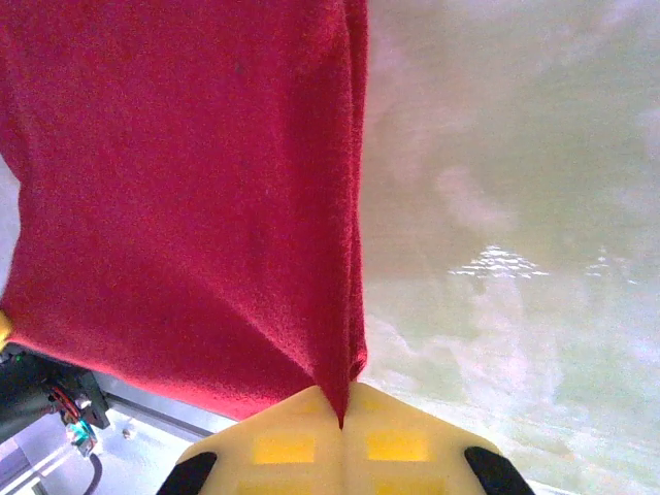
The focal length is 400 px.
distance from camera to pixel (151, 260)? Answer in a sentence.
Its depth is about 20.0cm.
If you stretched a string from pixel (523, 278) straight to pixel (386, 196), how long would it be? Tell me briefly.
approx 5.0cm
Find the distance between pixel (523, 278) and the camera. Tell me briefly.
12.1cm.
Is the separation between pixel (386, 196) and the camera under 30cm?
Yes.
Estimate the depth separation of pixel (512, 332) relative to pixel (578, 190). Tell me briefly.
2.5cm, approximately.
